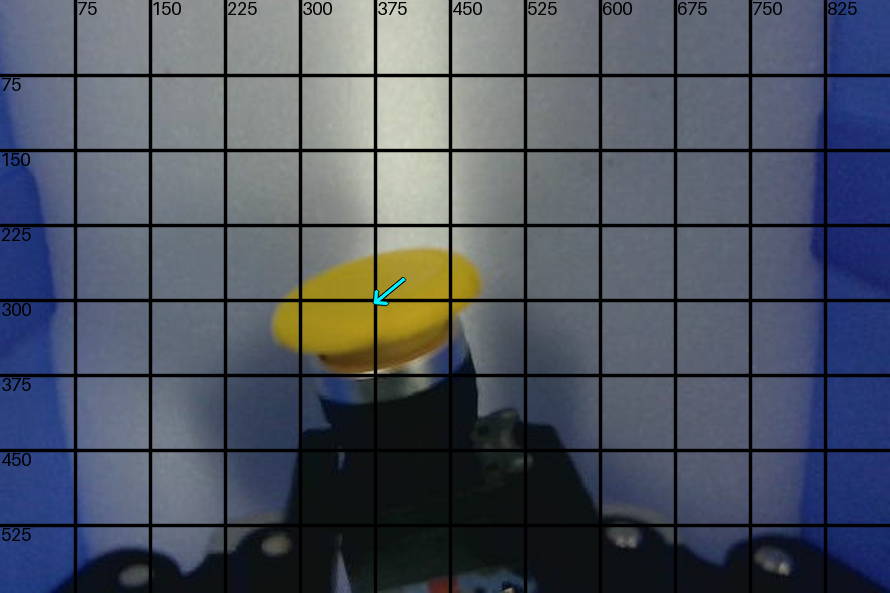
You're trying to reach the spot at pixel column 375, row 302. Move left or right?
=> Left
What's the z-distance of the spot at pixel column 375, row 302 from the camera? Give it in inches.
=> 5.7 inches
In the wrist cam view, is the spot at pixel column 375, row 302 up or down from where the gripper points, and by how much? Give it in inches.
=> Up by 1.6 inches
